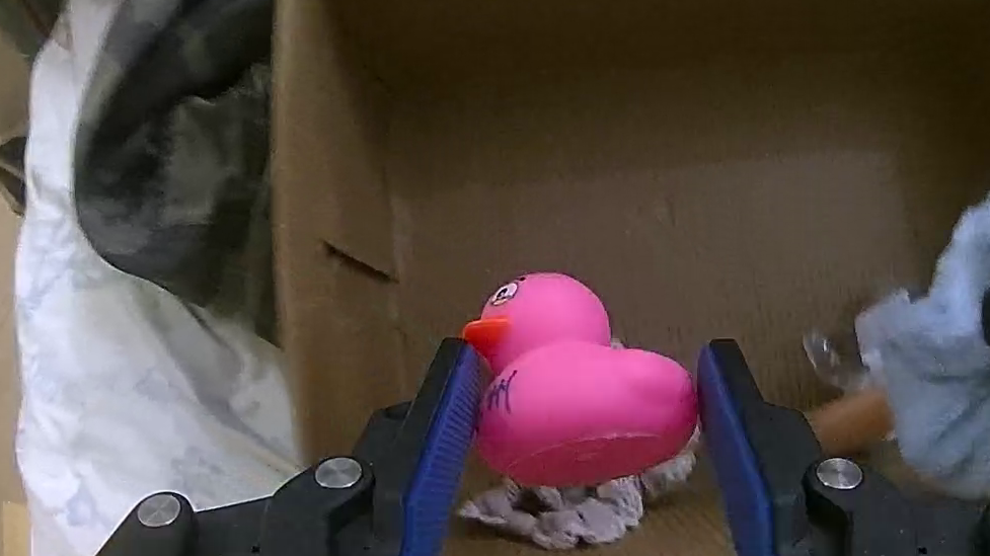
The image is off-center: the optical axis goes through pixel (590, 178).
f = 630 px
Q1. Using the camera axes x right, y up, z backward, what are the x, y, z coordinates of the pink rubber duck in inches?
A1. (-0.1, -1.5, -4.1)

